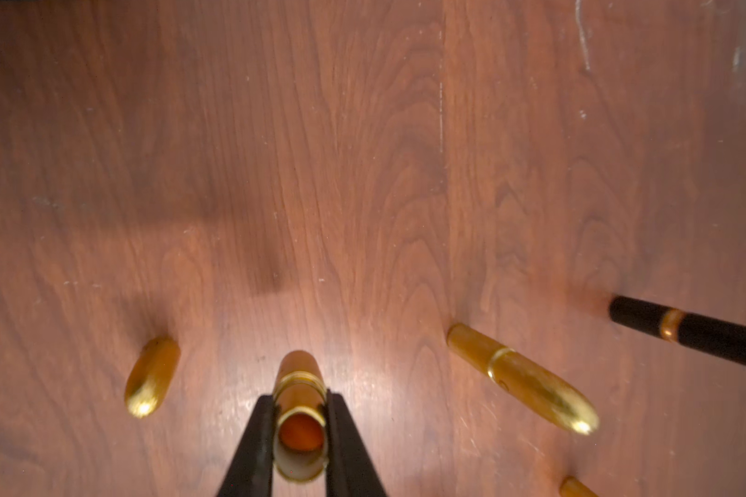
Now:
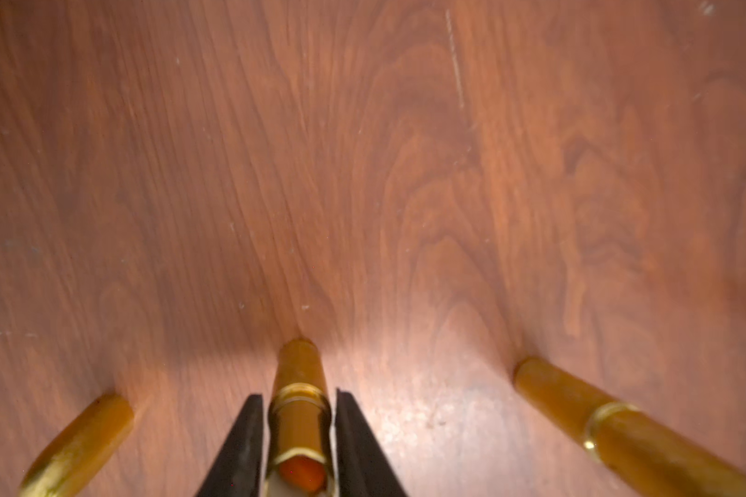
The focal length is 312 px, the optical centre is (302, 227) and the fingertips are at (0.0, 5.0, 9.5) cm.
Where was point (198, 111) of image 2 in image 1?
[259, 121]
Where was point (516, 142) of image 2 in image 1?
[470, 181]
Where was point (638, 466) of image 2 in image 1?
[513, 379]
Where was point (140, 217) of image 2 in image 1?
[203, 198]
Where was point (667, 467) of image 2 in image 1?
[527, 377]
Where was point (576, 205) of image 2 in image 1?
[497, 227]
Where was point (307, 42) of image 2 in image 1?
[346, 84]
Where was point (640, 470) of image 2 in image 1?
[514, 381]
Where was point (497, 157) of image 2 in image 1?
[457, 189]
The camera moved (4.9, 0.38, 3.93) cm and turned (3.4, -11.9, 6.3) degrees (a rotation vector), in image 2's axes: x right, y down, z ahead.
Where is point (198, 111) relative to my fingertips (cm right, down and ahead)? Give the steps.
In image 1: (259, 121)
Lens distortion: small
With the camera's turn undone = (259, 121) rotated by (-3.4, 11.9, -6.3) degrees = (314, 144)
Parallax in x = 314 − 198 = 116 px
Pixels from centre = 314 − 302 = 12 px
Depth = (focal length × move right − pixels from centre × move ahead) / parallax = (312 × 4.9 − 12 × 3.93) / 116 = (1528.8 − 47.16) / 116 = 1481.64 / 116 = 12.8 cm
Right of the camera ≈ -4.3 cm
Down from the camera ≈ -4.5 cm
Offset = (right, down, depth) − fingertips = (-4.3, -4.5, 12.8) − (0.0, 5.0, 9.5) = (-4.3, -9.5, 3.3) cm
Between the fingers? no
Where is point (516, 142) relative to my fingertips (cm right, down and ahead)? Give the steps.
In image 1: (470, 181)
Lens distortion: small
With the camera's turn undone = (470, 181) rotated by (-3.4, 11.9, -6.3) degrees = (557, 170)
Parallax in x = 557 − 516 = 41 px
Pixels from centre = 557 − 302 = 255 px
Depth = (focal length × move right − pixels from centre × move ahead) / parallax = (312 × 4.9 − 255 × 3.93) / 41 = (1528.8 − 1002.15) / 41 = 526.65 / 41 = 12.8 cm
Right of the camera ≈ 8.8 cm
Down from the camera ≈ -3.3 cm
Offset = (right, down, depth) − fingertips = (8.8, -3.3, 12.8) − (0.0, 5.0, 9.5) = (8.8, -8.3, 3.3) cm
Between the fingers? no
